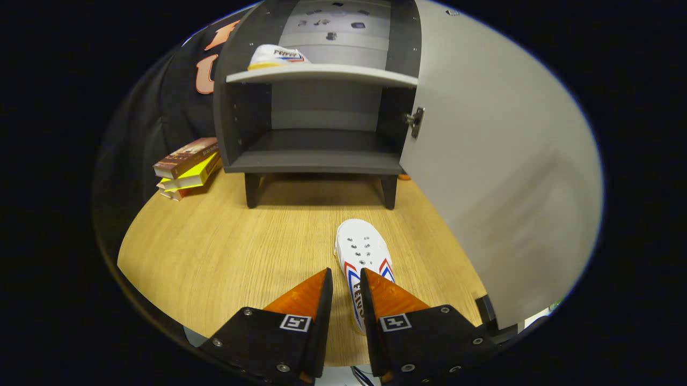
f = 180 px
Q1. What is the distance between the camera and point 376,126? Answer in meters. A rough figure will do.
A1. 0.49m.

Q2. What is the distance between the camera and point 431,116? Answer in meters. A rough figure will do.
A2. 0.20m.

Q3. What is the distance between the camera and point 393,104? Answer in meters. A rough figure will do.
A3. 0.35m.

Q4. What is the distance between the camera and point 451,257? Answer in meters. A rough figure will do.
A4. 0.26m.

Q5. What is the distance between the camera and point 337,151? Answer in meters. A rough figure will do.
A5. 0.34m.

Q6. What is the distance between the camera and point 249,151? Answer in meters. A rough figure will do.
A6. 0.31m.

